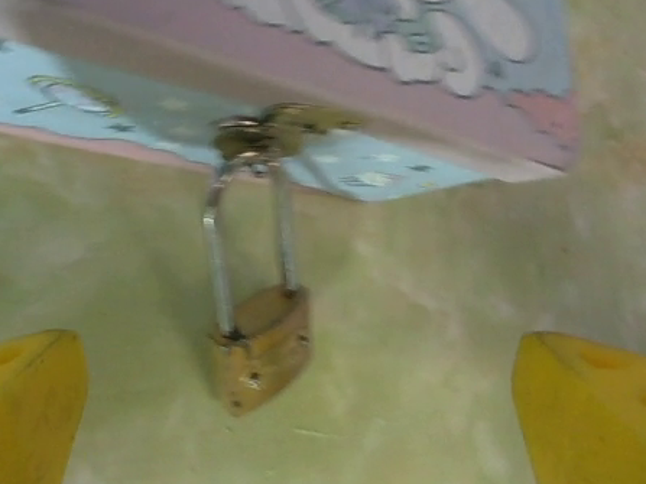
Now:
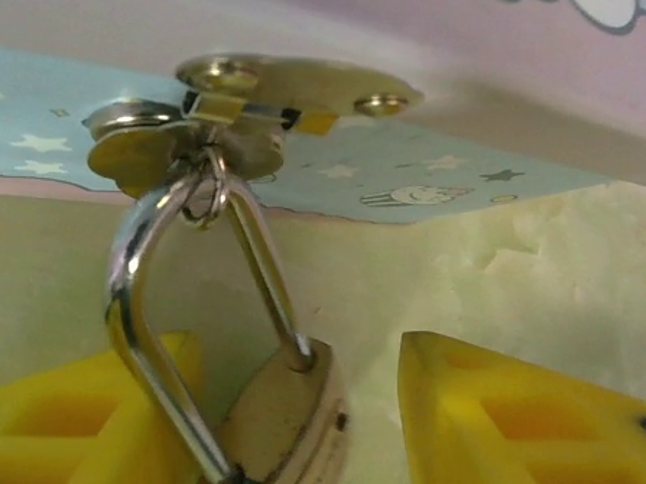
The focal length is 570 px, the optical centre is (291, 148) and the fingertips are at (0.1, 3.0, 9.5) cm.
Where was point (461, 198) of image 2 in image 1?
[399, 182]
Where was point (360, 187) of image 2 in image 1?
[340, 170]
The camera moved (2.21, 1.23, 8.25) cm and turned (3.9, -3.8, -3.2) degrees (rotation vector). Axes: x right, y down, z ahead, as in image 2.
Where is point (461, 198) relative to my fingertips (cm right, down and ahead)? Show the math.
Match in image 1: (399, 182)
Lens distortion: too large to triangulate
Depth by eye: about 10.9 cm
Right of the camera = (x - centre x) * depth / focal length = (461 - 291) * 10.9 / 570 = 3.3 cm
Down from the camera = (y - centre y) * depth / focal length = (198 - 148) * 10.9 / 570 = 1.0 cm
Offset = (right, down, depth) - fingertips = (3.3, 1.0, 10.9) - (0.1, 3.0, 9.5) = (3.2, -2.0, 1.4) cm
Would closing now pinch that exact spot? no
